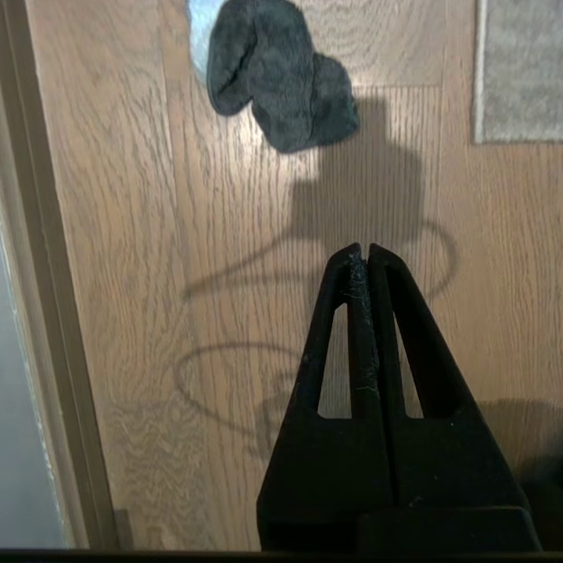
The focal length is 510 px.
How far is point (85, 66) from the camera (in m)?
0.460
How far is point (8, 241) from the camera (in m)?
0.436
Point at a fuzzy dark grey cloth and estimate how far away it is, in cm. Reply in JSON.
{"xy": [267, 71], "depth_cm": 38.9}
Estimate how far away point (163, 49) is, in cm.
45.6
